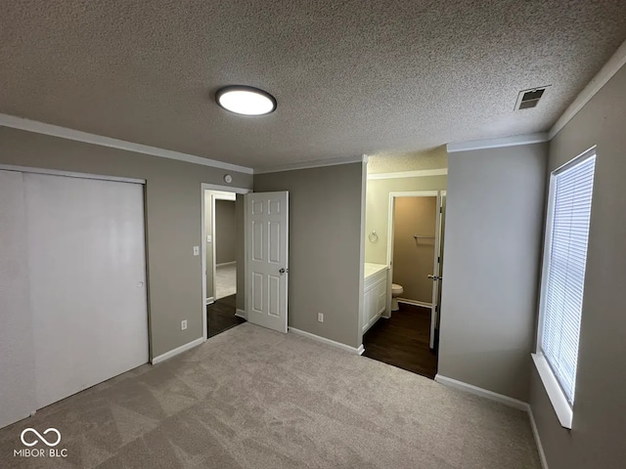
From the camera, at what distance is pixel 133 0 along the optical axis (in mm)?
871

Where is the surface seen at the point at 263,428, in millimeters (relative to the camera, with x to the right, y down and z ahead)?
(-384, 1511, 1999)

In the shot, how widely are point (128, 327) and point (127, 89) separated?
7.83ft

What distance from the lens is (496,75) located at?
1.30 metres

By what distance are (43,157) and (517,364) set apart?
4.41m

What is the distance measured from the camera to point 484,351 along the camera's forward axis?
241cm

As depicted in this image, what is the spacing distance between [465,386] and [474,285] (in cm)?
100

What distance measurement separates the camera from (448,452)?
182 centimetres

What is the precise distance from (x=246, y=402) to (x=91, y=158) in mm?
2626

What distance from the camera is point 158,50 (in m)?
1.12

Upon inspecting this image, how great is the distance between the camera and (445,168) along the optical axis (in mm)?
3812

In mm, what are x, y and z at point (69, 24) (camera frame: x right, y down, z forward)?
(-919, -793, 971)

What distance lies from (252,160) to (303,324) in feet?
7.68

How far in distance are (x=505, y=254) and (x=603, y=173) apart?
124 centimetres

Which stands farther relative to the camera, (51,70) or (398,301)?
(398,301)

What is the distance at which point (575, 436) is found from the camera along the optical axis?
1297 millimetres

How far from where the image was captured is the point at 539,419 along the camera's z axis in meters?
1.91

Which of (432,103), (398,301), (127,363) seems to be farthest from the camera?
(398,301)

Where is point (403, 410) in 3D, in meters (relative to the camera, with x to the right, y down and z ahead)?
(0.78, 1.52, 2.21)

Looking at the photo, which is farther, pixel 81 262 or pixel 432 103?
pixel 81 262

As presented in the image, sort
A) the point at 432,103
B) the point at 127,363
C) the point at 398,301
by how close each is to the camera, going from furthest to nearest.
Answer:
the point at 398,301 → the point at 127,363 → the point at 432,103

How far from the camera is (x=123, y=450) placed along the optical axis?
70.4 inches

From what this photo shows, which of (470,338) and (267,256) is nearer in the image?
(470,338)
